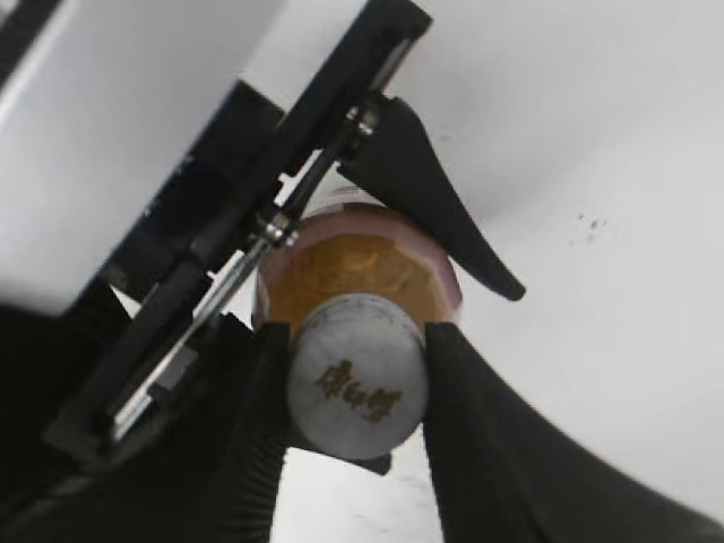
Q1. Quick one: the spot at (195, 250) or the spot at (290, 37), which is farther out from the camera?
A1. the spot at (290, 37)

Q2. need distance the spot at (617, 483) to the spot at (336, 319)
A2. 5.5 cm

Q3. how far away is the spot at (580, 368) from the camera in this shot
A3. 33.8 cm

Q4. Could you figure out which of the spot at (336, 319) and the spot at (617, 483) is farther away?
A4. the spot at (336, 319)

